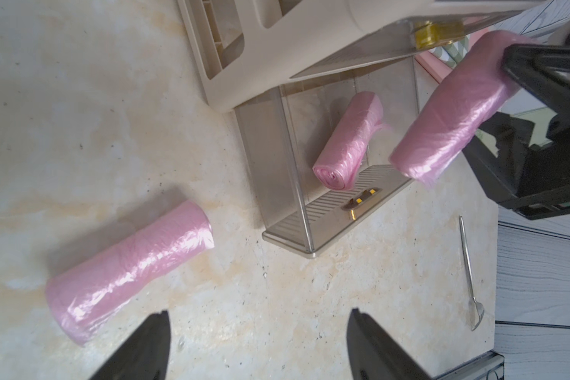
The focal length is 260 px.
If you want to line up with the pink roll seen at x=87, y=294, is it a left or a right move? left
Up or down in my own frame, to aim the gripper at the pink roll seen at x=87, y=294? down
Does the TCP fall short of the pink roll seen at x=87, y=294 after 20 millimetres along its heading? yes
